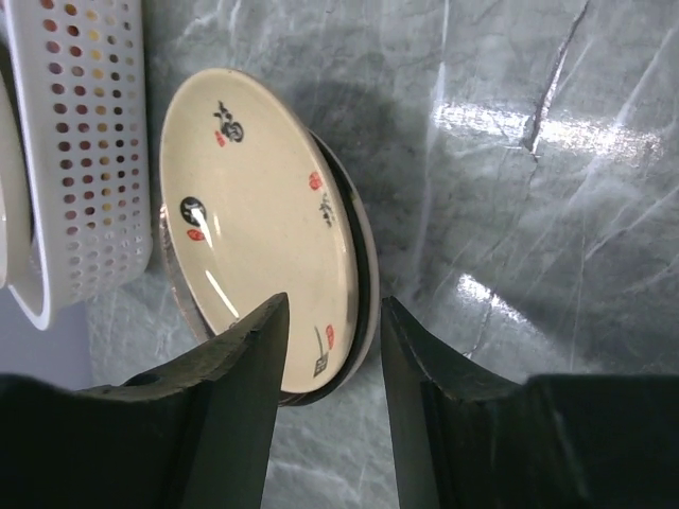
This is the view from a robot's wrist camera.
The depth at the point at (539,332) is 0.149 m.
Straight-line distance, the point at (576,80) to the point at (46,234): 0.307 m.
A straight line from the point at (294,258) to the point at (539,332) would be 0.107 m long.
Checking the point at (46,234) against the point at (294,258), the one with less depth is the point at (294,258).
